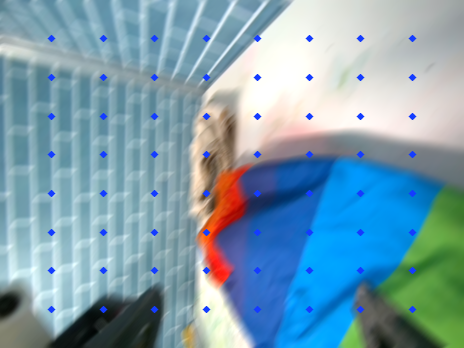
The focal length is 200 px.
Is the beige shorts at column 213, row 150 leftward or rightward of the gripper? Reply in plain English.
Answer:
Confirmed: left.
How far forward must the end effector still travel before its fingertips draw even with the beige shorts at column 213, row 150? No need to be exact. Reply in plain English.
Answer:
Something like 32 centimetres.
